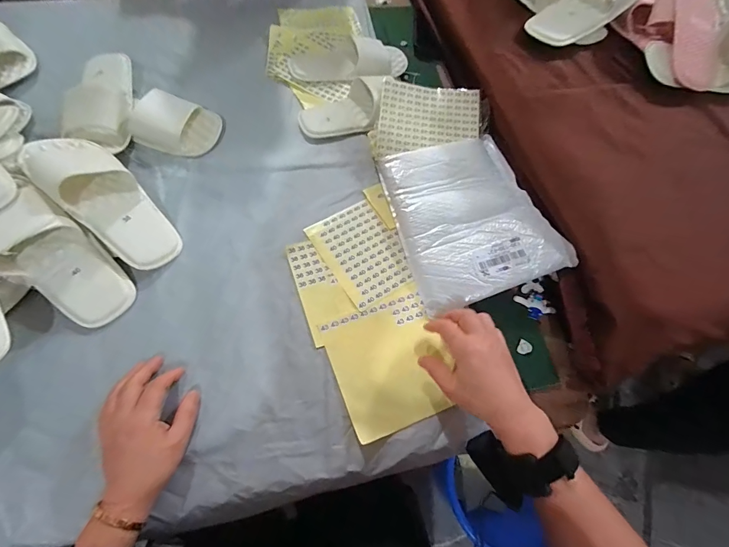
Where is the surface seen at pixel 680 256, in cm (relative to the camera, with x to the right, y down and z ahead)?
(37.5, -2.1, 41.1)

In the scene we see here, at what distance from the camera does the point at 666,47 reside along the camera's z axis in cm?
55.4

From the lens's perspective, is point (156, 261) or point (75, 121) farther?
point (75, 121)

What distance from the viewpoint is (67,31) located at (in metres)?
0.72

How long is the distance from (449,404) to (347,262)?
23.3 centimetres

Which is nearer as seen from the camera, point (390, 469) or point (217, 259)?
point (390, 469)

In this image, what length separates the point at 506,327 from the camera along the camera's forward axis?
26.86 inches

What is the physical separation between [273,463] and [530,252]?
16.30 inches

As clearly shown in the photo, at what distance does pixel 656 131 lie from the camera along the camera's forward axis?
507 millimetres

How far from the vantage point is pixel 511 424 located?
33.8 centimetres

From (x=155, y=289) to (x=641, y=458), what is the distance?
4.227 feet

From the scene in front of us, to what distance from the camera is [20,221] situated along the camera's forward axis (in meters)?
0.42

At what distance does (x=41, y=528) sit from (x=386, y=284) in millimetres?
458

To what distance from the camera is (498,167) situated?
0.56 m

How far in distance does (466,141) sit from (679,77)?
33.6cm

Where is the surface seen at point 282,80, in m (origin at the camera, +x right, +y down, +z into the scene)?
(-0.155, -0.367, 0.659)

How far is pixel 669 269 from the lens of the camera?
40.6 cm

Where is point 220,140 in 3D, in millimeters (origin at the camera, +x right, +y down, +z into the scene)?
(-241, -222, 578)

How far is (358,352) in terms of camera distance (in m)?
0.45

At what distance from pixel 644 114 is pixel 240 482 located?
749 mm

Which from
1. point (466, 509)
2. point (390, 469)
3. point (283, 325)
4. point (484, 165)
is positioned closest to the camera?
point (390, 469)

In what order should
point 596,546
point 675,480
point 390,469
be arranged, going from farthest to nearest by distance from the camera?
1. point 675,480
2. point 390,469
3. point 596,546
